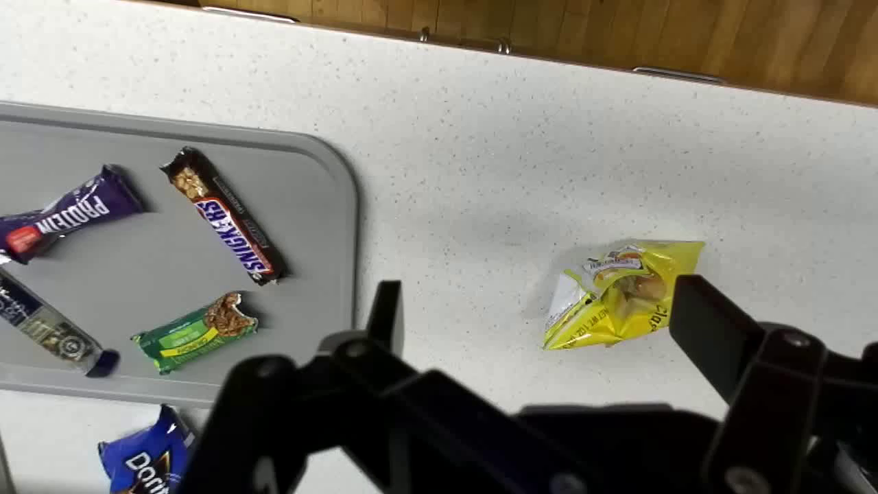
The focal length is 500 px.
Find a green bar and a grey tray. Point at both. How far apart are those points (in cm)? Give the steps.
Green bar: at (195, 332), depth ~ 47.6 cm
Grey tray: at (322, 205), depth ~ 44.8 cm
Gap across the image ~ 17.4 cm
Depth gap = 47.6 - 44.8 = 2.8 cm
Distance = sqrt(gap across the image**2 + depth gap**2) = sqrt(17.4**2 + 2.8**2) = 17.6 cm
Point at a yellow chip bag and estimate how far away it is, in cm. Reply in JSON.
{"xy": [617, 294], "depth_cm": 40.2}
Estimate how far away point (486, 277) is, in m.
0.477
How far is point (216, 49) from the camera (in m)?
0.395
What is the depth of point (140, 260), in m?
0.474
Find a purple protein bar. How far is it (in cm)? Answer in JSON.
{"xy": [75, 213], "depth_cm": 42.5}
